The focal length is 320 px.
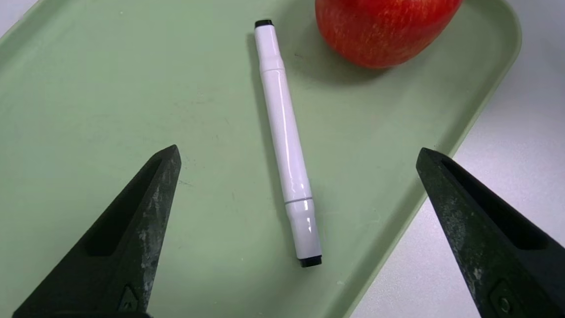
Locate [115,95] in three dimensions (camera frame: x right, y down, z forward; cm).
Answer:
(-10.7, -4.1, 20.3)

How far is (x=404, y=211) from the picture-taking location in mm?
192

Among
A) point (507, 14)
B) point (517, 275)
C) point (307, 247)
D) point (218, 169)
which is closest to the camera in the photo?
point (517, 275)

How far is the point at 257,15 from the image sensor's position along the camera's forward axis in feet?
0.714

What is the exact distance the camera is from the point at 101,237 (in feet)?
0.253

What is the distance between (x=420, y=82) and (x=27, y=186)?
0.255 metres

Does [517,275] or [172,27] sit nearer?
[517,275]

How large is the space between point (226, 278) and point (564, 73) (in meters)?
0.256

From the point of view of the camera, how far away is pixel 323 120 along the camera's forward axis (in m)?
0.203

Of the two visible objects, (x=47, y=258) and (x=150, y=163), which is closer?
(x=150, y=163)

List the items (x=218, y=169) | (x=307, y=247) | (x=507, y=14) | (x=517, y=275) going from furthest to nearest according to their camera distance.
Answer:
(x=507, y=14) → (x=218, y=169) → (x=307, y=247) → (x=517, y=275)

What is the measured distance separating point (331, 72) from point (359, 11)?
5.9 cm

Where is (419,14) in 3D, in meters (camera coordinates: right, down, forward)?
(0.063, -0.067, 0.149)

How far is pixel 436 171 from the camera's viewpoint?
10.7 centimetres

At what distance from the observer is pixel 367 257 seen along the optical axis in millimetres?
186

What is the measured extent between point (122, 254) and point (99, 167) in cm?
14.3

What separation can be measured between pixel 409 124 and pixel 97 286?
0.190 metres

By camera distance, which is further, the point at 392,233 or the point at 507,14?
the point at 507,14

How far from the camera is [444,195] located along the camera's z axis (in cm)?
10.3

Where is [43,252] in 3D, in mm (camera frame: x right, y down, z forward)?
(-141, 55, 181)

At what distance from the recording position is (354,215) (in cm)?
19.1

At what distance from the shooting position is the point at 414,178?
0.646 ft

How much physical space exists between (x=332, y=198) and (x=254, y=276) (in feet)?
0.213
